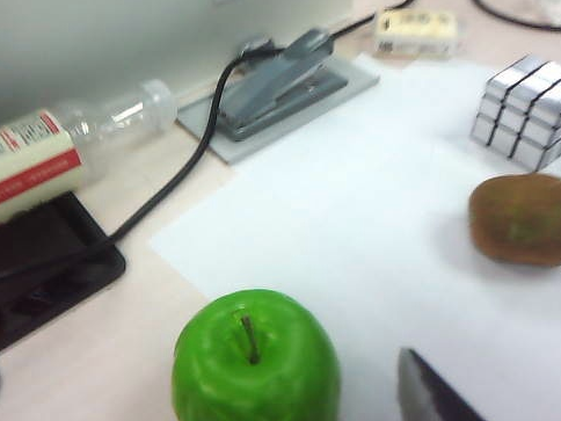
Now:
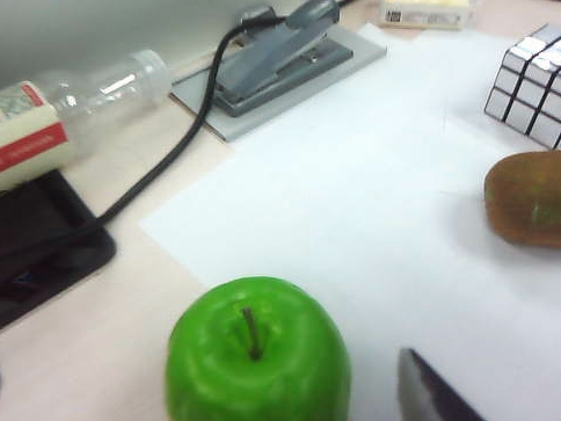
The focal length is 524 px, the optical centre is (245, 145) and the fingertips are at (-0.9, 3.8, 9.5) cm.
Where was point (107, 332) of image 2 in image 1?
[118, 341]
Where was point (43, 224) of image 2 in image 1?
[58, 242]
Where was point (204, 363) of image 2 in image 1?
[207, 366]
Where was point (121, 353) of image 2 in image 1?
[131, 360]
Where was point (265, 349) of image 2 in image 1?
[262, 354]
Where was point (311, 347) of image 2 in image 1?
[303, 352]
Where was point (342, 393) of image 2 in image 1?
[332, 393]
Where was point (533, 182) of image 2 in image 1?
[511, 203]
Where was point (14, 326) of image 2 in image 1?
[32, 336]
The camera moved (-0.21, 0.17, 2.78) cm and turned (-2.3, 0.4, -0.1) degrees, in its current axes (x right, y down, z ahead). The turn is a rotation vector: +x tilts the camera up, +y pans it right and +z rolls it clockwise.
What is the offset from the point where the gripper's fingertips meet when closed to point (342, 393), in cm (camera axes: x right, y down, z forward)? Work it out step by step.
In image 1: (332, 393)
Lens distortion: small
Corrected for the turn = (332, 393) rotated by (2.3, -0.4, 0.1) degrees = (326, 368)
Disparity in y = 368 − 393 = -25 px
Pixels from centre = 368 − 145 = 223 px
Depth = (focal length × move down − pixels from centre × move ahead) ÷ disparity = (524 × 0.17 − 223 × 2.78) ÷ (-25) = (89.08 − 619.94) ÷ (-25) = -530.86 ÷ (-25) = 21.2 cm
Right of the camera = (x − centre x) × depth ÷ focal length = (342 − 245) × 21.2 ÷ 524 = 3.9 cm
Down from the camera = (y − centre y) × depth ÷ focal length = (393 − 145) × 21.2 ÷ 524 = 10.0 cm
Offset = (right, down, depth) − fingertips = (3.9, 10.0, 21.2) − (-0.9, 3.8, 9.5) = (4.8, 6.2, 11.7) cm
Would closing now pinch that exact spot? no
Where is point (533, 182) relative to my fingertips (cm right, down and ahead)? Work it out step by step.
In image 1: (511, 203)
Lens distortion: small
Corrected for the turn = (511, 203) rotated by (2.3, -0.4, 0.1) degrees = (505, 182)
Disparity in x = 505 − 533 = -28 px
Pixels from centre = 505 − 245 = 260 px
Depth = (focal length × move right − pixels from centre × move ahead) ÷ disparity = (524 × (-0.21) − 260 × 2.78) ÷ (-28) = (-110.04 − 722.8) ÷ (-28) = -832.84 ÷ (-28) = 29.7 cm
Right of the camera ≈ 16.1 cm
Down from the camera ≈ 2.1 cm
Offset = (right, down, depth) − fingertips = (16.1, 2.1, 29.7) − (-0.9, 3.8, 9.5) = (17.0, -1.7, 20.2) cm
Would closing now pinch that exact spot? no
